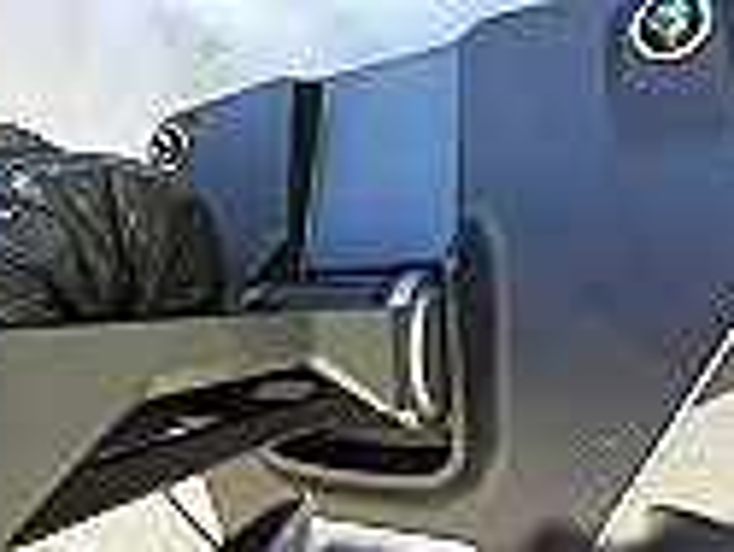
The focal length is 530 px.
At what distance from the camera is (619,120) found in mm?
373

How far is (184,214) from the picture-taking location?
0.371 metres

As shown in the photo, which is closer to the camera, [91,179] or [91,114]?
[91,179]

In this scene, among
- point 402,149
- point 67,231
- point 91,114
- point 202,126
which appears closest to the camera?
point 67,231

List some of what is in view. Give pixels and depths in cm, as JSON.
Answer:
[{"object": "black bag", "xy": [73, 237], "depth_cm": 31.6}]

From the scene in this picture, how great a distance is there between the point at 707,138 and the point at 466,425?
26.8cm

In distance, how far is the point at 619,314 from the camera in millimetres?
367

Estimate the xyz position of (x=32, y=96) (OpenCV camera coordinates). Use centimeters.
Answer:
(-70.7, -38.1, 117.6)

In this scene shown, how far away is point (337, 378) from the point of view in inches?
12.56

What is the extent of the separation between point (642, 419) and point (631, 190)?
0.162 metres

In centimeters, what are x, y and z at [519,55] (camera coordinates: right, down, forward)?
(12.0, -17.3, 40.8)

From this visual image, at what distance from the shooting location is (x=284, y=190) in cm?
55.1

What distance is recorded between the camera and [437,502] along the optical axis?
420mm

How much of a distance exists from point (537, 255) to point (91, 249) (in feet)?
0.978

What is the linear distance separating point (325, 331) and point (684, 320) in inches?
9.53

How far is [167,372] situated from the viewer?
0.707 feet

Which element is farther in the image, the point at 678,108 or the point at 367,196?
the point at 367,196

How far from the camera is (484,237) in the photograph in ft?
1.354
